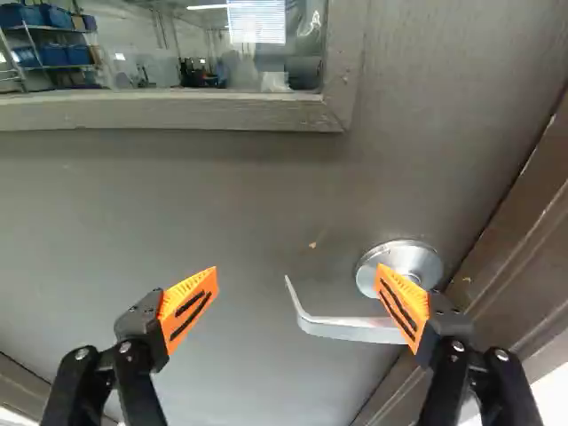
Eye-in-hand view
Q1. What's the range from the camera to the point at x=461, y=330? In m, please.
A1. 0.105

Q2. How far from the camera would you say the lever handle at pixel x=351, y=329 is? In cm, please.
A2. 17.6

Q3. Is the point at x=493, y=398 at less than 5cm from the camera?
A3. No.

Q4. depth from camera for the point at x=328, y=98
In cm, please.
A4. 13.1

